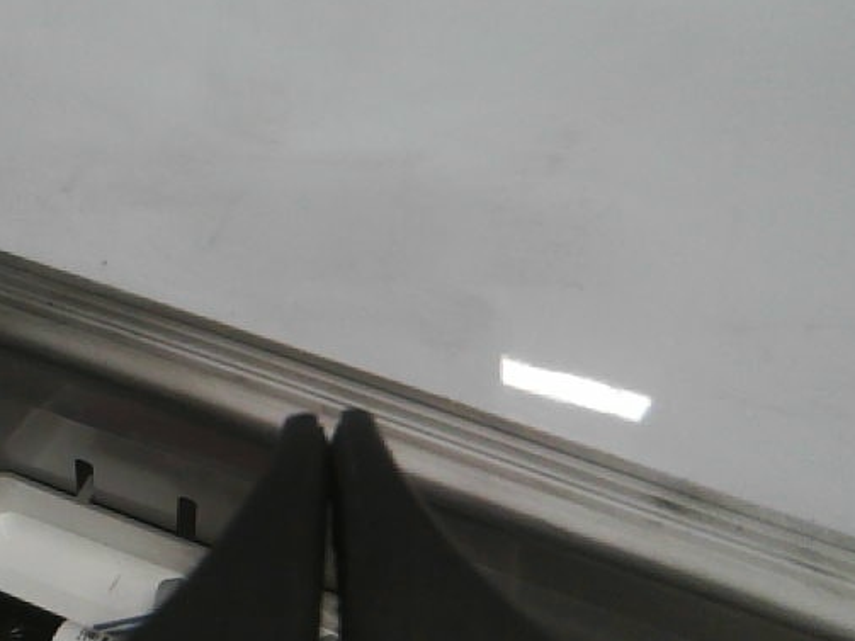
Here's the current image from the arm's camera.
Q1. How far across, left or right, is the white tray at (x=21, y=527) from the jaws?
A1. For the white tray at (x=21, y=527): 0.114 m to the left.

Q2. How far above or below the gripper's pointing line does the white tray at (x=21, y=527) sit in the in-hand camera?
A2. Offset is 0.136 m down.

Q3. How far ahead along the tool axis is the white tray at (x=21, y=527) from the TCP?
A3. 0.158 m along the approach axis.

